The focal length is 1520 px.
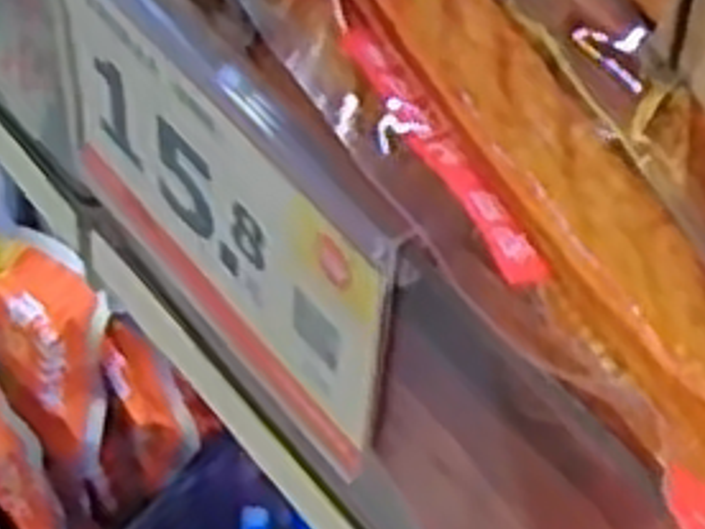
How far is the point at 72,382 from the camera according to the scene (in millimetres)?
431

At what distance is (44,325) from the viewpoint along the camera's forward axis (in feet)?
1.406

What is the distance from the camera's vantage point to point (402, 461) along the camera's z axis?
0.846 feet

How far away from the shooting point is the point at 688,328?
0.195 meters

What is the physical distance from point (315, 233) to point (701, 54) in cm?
6.2

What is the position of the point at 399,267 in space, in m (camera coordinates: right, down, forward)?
(0.007, 0.000, 0.222)

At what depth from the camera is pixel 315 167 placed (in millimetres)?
233

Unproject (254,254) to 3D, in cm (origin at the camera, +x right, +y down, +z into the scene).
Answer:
(-1.7, -0.2, 25.8)

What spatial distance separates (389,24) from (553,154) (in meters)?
0.032

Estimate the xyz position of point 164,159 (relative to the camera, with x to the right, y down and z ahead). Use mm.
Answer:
(-34, -19, 272)

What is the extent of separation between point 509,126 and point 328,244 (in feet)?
0.115

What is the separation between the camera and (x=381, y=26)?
0.223m

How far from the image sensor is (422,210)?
21.5cm

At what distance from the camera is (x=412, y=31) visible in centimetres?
22.3

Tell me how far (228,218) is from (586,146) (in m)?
0.070

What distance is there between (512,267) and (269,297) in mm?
72

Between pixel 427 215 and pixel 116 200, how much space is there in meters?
0.113

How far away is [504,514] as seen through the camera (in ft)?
0.777
